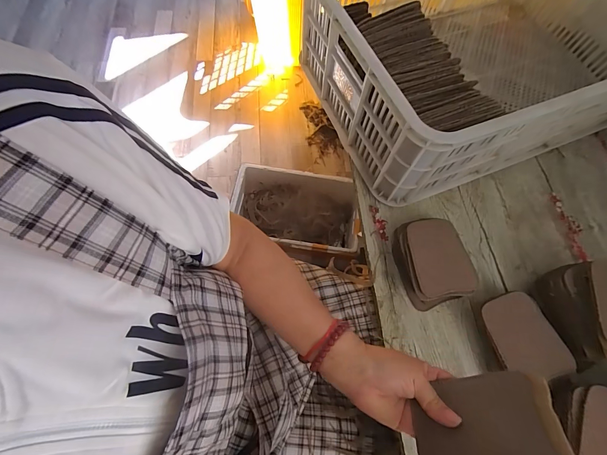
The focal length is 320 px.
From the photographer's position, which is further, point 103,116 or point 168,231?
point 168,231

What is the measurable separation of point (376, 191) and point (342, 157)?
0.77m

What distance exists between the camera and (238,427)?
0.35 metres

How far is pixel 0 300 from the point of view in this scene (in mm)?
142

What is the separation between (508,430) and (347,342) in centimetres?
16.1

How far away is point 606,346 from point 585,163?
42.4cm

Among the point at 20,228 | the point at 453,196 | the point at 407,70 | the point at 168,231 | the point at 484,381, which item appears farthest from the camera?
the point at 453,196

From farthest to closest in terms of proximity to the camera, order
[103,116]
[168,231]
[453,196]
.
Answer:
[453,196]
[168,231]
[103,116]

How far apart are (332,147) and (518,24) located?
2.291 ft

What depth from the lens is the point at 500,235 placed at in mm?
562

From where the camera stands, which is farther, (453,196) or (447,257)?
(453,196)

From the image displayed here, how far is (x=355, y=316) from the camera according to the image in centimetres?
50.0

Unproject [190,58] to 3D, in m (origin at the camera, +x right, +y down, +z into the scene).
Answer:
(-0.596, -0.890, 1.657)

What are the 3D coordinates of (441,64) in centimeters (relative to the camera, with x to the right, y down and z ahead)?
(19.7, -23.2, 44.9)

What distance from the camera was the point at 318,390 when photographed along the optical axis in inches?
21.86

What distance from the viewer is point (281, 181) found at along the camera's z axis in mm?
1092

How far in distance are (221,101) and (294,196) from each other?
71.7 centimetres

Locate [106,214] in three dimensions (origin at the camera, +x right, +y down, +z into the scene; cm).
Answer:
(-11.4, -0.8, 18.2)

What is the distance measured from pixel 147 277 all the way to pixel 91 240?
42 mm

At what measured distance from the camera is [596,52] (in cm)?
70.7

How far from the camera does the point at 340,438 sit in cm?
49.3

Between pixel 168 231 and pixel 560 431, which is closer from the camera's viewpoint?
pixel 168 231

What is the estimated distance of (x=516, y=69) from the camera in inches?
28.10
